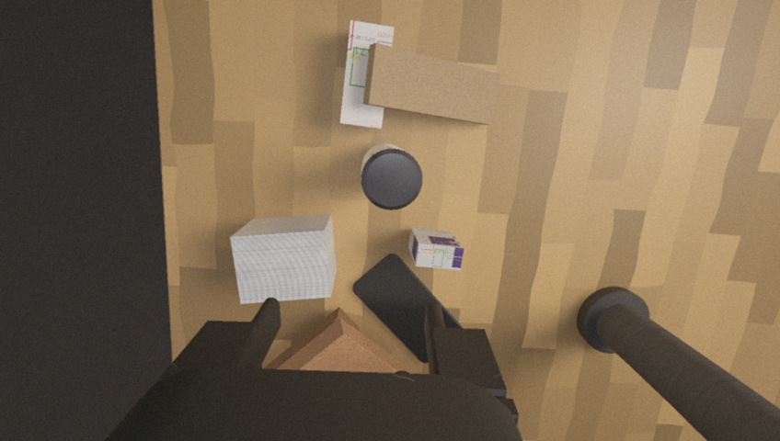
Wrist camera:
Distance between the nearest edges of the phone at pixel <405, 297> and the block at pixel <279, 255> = 1.1 inches
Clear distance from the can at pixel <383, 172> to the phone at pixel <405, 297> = 3.2 inches
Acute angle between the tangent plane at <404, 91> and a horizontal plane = 22°
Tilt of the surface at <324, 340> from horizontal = 70°
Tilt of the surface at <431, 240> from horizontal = 90°
